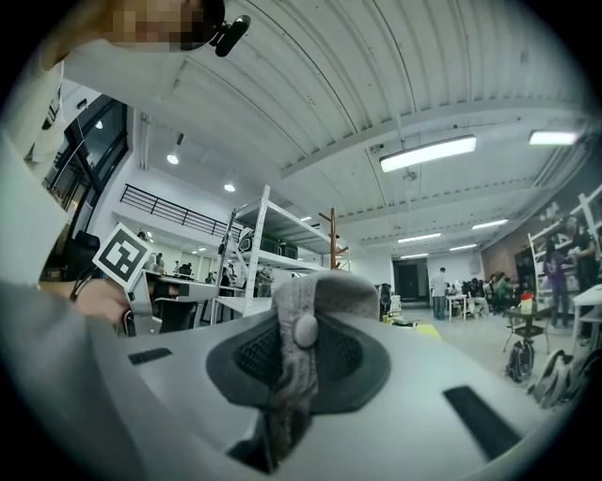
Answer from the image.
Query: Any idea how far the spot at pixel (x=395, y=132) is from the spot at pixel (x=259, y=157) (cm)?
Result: 171.7 cm.
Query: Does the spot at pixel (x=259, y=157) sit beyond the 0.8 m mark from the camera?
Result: Yes.
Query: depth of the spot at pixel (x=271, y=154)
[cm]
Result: 177.2 cm.
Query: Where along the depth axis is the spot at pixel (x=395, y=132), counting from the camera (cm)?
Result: 107.3 cm.
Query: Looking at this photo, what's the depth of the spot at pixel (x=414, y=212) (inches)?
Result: 107.2 in.
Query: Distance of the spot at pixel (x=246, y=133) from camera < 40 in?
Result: No.
